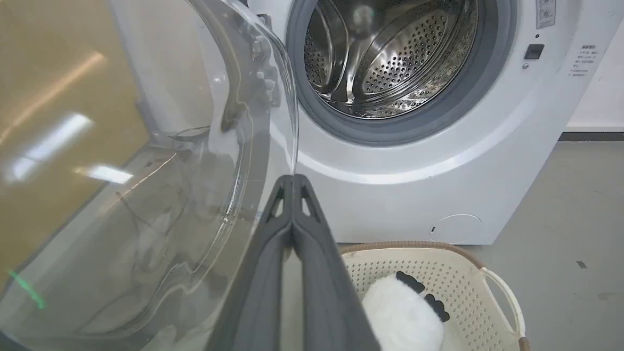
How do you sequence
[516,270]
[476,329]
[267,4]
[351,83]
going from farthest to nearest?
[351,83] → [516,270] → [476,329] → [267,4]

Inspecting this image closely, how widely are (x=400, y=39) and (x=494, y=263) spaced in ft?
2.076

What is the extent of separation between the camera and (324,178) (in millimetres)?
537

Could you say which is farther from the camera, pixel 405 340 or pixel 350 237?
pixel 350 237

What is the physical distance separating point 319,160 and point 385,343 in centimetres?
33.1

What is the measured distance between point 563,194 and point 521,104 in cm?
60.5

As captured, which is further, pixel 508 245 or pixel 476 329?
pixel 508 245

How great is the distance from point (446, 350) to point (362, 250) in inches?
9.56

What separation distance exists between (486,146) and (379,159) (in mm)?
189

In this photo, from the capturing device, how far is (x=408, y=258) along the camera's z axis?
1.771 feet

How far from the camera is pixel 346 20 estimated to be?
0.699 meters

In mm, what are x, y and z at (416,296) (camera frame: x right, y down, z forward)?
(183, 214, 468)

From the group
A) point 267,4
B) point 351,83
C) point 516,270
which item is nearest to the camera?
point 267,4

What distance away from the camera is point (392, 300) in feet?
1.516

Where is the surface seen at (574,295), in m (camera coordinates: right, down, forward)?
(0.586, 0.269, 0.579)

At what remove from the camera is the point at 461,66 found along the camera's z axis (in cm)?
44.5

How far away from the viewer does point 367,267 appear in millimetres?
546

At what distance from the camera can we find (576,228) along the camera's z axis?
71.9cm

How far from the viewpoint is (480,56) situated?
1.355 ft

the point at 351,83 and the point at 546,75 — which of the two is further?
the point at 351,83

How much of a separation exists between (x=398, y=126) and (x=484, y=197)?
249 mm

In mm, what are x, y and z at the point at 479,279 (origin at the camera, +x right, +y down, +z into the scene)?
(298, 187, 477)

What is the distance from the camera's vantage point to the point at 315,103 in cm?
45.4
